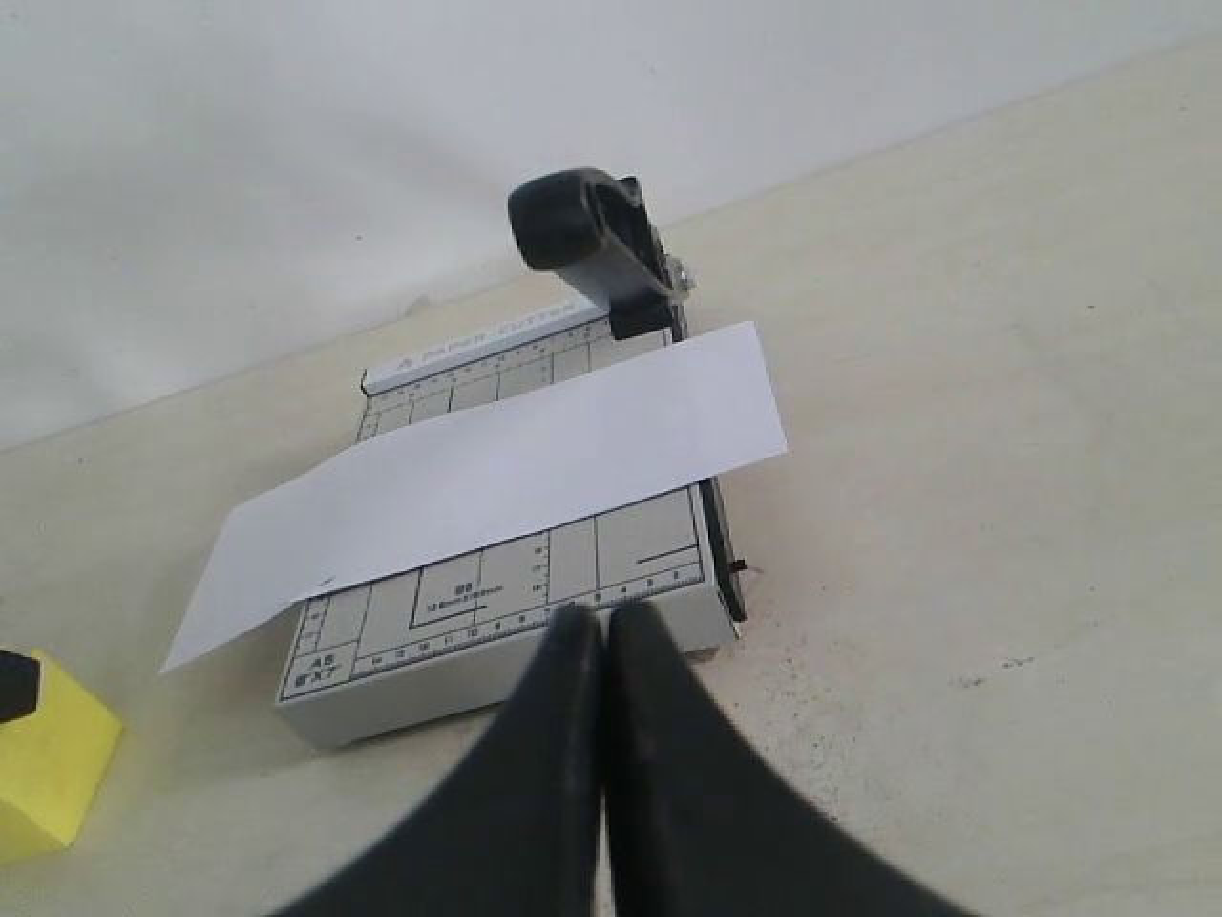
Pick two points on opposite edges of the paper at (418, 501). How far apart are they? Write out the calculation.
Real span ≈ 27.9 cm
Edges: (201, 578), (767, 378)
Span in the image = √((767 − 201)² + (578 − 378)²) = 600 px
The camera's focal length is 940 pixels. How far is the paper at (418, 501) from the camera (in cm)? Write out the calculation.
Depth = focal length × real span ÷ span in the image = 940 × 27.9 ÷ 600 = 43.7 cm
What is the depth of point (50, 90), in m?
0.556
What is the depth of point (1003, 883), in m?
0.259
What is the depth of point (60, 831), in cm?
39.2
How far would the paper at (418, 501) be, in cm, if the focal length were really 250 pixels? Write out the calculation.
Depth = focal length × real span ÷ span in the image = 250 × 27.9 ÷ 600 = 11.6 cm
